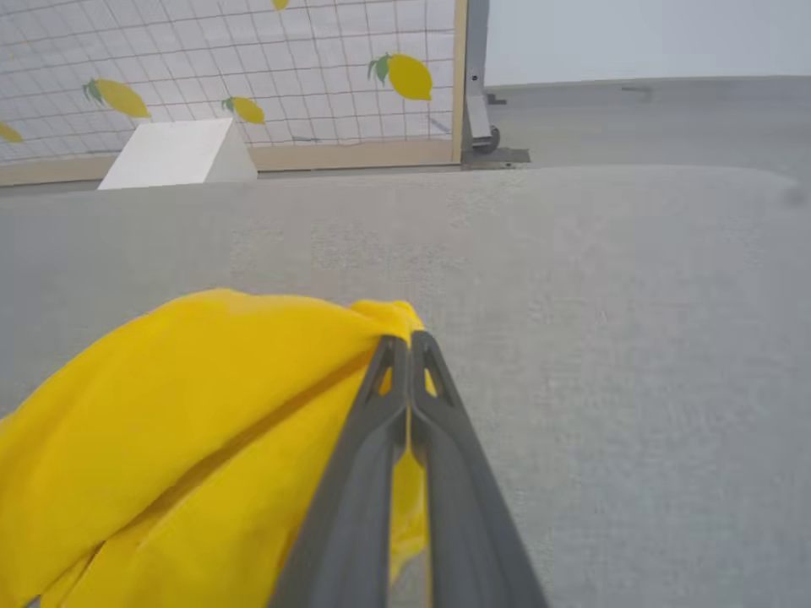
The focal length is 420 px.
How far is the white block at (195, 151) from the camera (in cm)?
83.0
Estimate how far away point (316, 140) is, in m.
0.901
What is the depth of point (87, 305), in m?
0.325
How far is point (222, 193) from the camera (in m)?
0.398
